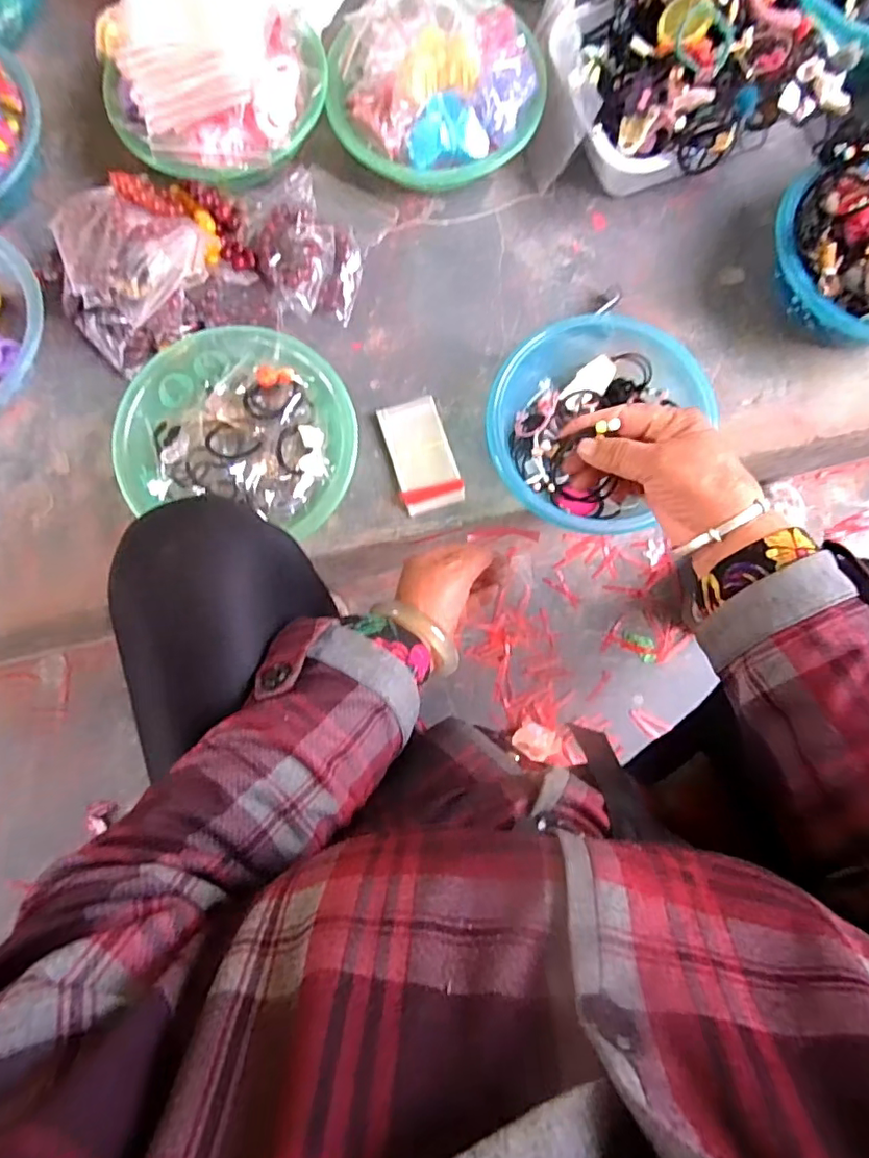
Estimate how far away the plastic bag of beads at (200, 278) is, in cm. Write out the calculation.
Edge pixels: (58, 272), (363, 272)
True span ≈ 32.8 cm
Span in pixels = 363 - 58 = 305 px
Focal length ≈ 580 px
Distance = focal length × true span / span in pixels = 580 × 32.8 / 305 = 62.4 cm
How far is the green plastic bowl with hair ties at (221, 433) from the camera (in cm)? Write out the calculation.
Edge pixels: (111, 433), (358, 433)
True span ≈ 26.2 cm
Span in pixels = 358 - 111 = 247 px
Distance = focal length × true span / span in pixels = 580 × 26.2 / 247 = 61.5 cm
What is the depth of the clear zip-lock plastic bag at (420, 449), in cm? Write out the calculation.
Edge pixels: (402, 403), (437, 509)
True span ≈ 12.4 cm
Span in pixels = √((437 - 402)² + (509 - 403)²) = 112 px
Distance = focal length × true span / span in pixels = 580 × 12.4 / 112 = 64.2 cm
